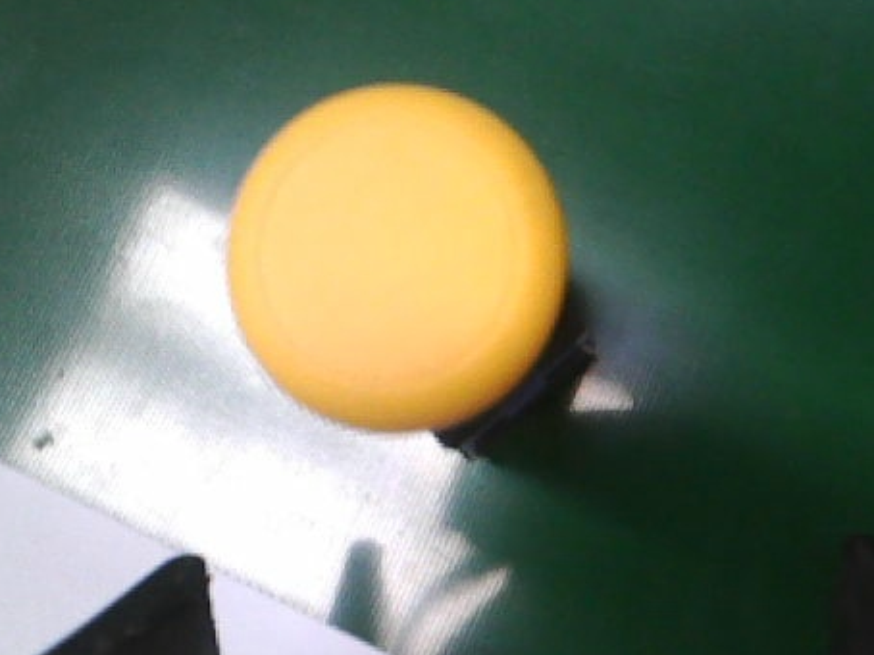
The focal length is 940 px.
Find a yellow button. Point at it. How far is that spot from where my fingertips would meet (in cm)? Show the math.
Where the fingertips would meet: at (535, 619), depth ≈ 11.7 cm
Yellow button: at (397, 243), depth ≈ 9.0 cm
Ahead = object depth - fingertip depth = 9.0 - 11.7 = -2.7 cm
Right of the fingertips ≈ -1.3 cm
Down from the fingertips ≈ -4.3 cm
Straight-line distance = √(ahead² + right² + down²) = √((-2.7)² + (-1.3)² + (-4.3)²) = 5.2 cm
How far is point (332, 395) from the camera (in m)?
0.09
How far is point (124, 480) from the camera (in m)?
0.17
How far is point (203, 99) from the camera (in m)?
0.18
